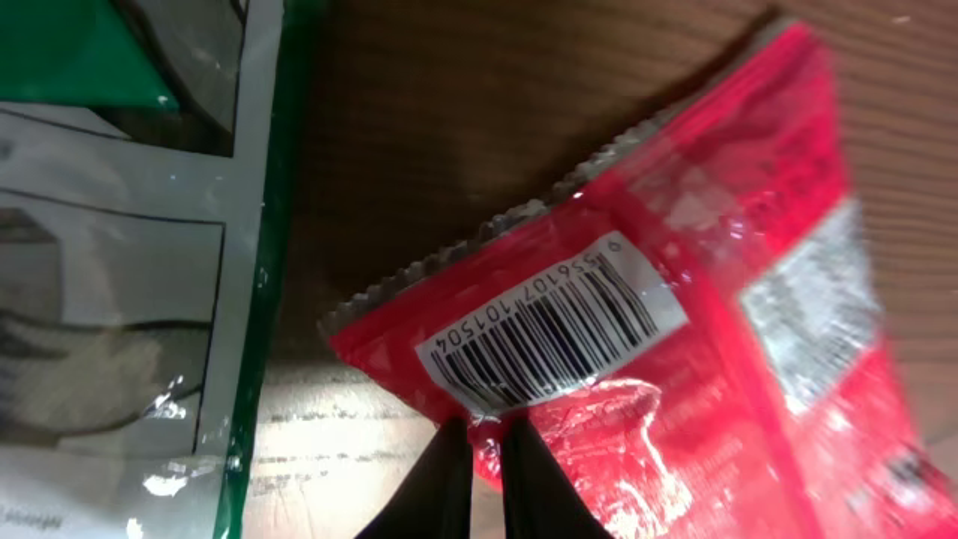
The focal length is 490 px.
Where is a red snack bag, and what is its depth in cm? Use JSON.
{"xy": [653, 313], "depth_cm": 8.5}
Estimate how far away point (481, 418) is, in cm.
9.0
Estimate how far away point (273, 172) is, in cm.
6.8
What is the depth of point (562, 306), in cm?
8.5
